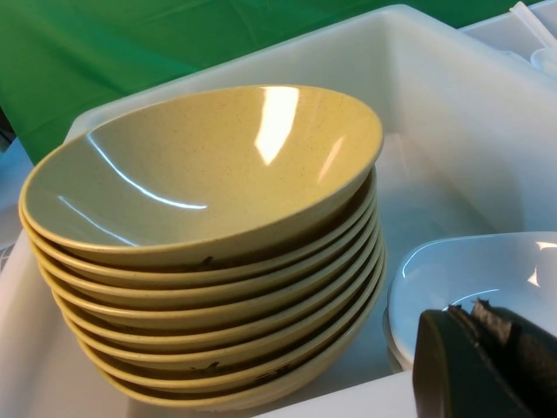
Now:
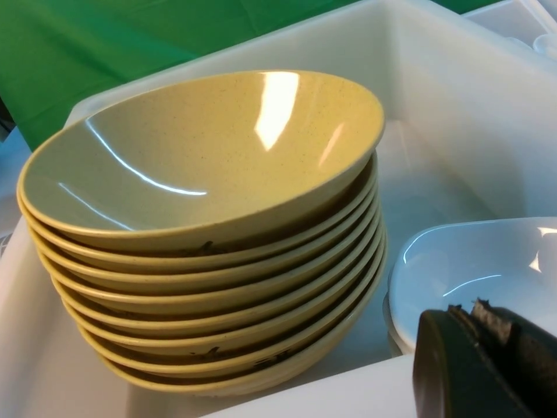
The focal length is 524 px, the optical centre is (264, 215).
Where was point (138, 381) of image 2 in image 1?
[138, 395]
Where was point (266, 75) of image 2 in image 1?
[266, 89]
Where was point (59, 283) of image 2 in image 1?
[59, 298]
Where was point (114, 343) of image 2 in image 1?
[115, 358]
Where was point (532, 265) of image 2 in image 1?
[531, 279]
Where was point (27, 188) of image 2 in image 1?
[29, 202]
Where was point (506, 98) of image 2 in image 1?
[504, 113]
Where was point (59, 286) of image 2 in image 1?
[60, 301]
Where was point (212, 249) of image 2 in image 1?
[212, 264]
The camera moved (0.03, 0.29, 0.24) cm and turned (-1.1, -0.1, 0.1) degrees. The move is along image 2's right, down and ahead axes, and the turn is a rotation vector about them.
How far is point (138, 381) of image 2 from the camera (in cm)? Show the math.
Same point in image 1: (138, 395)
Lens distortion: small
With the camera's turn undone = (138, 395) rotated by (1.1, 0.1, -0.1) degrees = (140, 384)
Shift in y = 384 - 381 = 3 px, too small to triangulate
Depth ≈ 28.8 cm
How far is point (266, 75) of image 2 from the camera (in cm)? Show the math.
Same point in image 1: (266, 89)
Lens distortion: small
With the camera's turn undone = (266, 89) rotated by (1.1, 0.1, -0.1) degrees = (267, 78)
Shift in y = 78 - 75 = 3 px, too small to triangulate
Depth ≈ 40.8 cm
